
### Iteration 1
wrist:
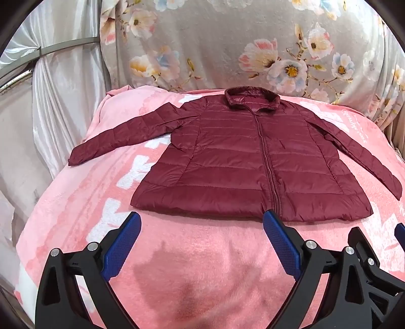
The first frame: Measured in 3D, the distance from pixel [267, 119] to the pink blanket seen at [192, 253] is 473 millimetres.
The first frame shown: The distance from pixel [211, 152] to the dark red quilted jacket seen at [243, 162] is 81 millimetres.

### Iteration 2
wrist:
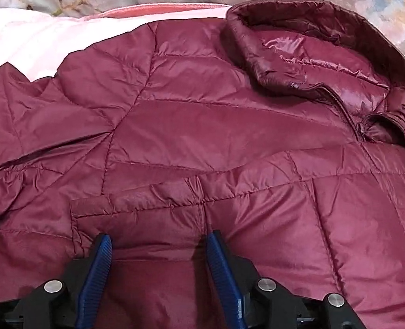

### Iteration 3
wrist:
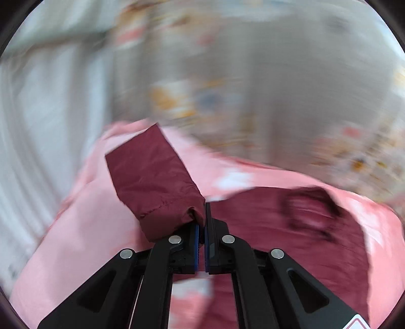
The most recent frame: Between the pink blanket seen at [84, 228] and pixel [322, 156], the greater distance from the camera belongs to pixel [322, 156].

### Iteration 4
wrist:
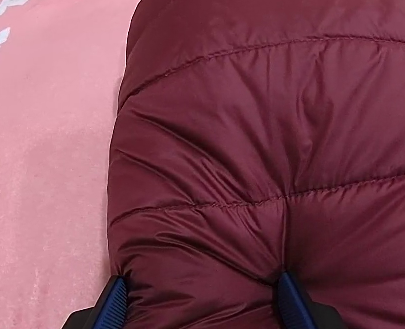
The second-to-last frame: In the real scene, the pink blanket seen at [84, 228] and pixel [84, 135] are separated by 262 millimetres, point to point.
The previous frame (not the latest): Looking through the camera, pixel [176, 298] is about 207 millimetres away.
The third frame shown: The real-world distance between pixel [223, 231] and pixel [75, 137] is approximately 458 millimetres.
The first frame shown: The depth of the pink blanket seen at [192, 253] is 219 millimetres.
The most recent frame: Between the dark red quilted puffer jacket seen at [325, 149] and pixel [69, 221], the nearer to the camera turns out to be the dark red quilted puffer jacket seen at [325, 149].
